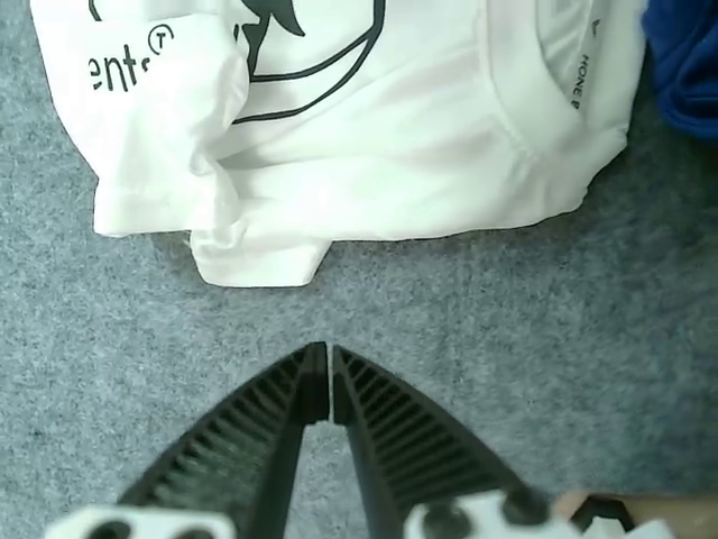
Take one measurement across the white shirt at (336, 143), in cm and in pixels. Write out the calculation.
Actual size ≈ 23.6 cm
Edge pixels: (74, 143), (626, 143)
Size in pixels = 626 − 74 = 552 px
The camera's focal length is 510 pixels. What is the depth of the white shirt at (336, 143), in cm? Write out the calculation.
Distance from the camera = focal length × actual size ÷ size in pixels = 510 × 23.6 ÷ 552 = 21.8 cm
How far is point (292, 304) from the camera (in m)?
0.231
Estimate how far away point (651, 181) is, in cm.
19.1
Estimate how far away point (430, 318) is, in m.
0.218
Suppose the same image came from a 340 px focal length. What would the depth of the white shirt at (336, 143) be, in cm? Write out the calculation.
Distance from the camera = focal length × actual size ÷ size in pixels = 340 × 23.6 ÷ 552 = 14.5 cm
